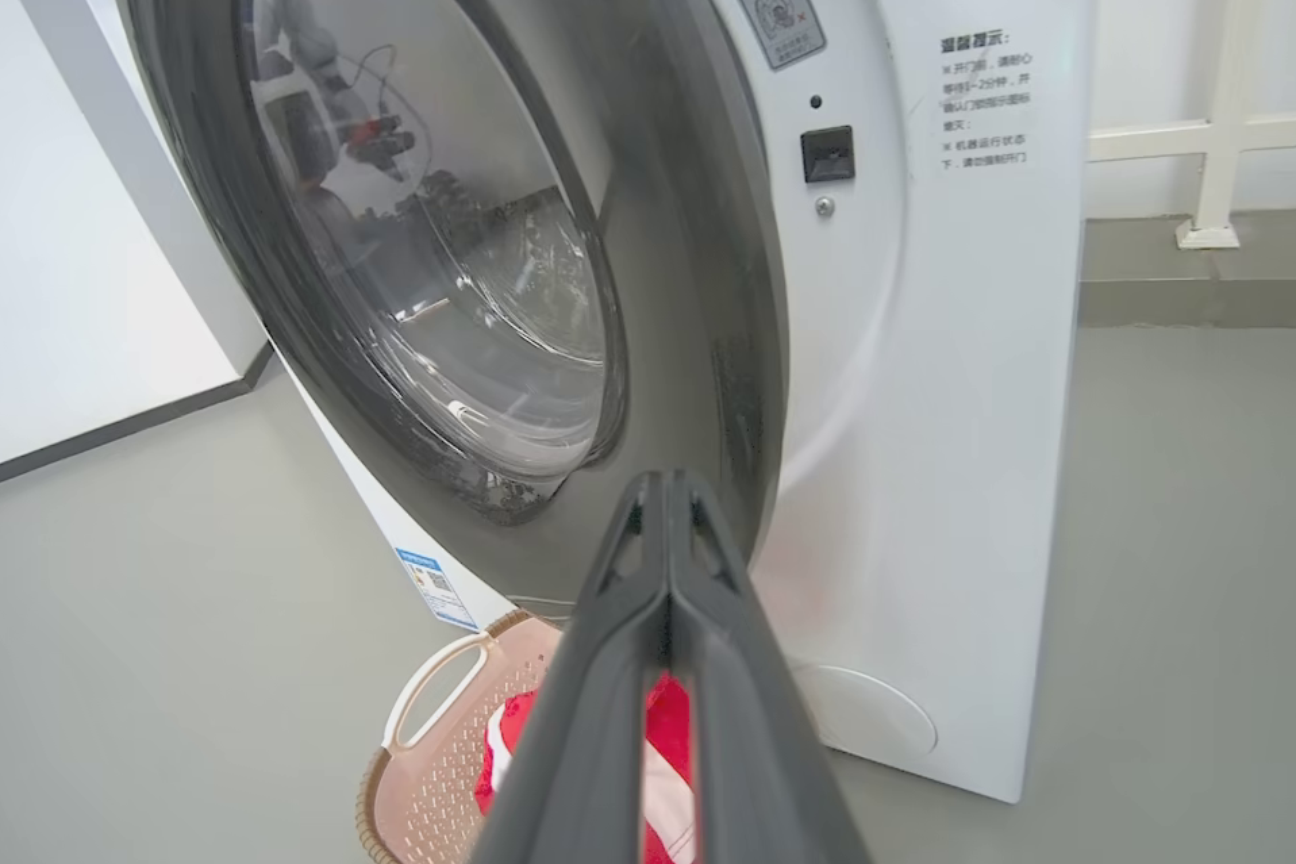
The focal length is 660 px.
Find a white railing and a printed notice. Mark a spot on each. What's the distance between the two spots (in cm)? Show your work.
White railing: at (1237, 131), depth: about 92.9 cm
Printed notice: at (985, 64), depth: about 23.9 cm
Offset across the image: about 80.4 cm
Depth offset = 92.9 - 23.9 = 69.0 cm
Straight-line distance = sqrt(offset across the image^2 + depth offset^2) = sqrt(80.4^2 + 69.0^2) = 105.9 cm
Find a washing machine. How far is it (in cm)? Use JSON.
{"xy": [811, 122], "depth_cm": 29.7}
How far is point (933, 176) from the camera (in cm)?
26.8
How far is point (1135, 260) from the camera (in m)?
1.02
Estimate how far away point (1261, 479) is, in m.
0.70
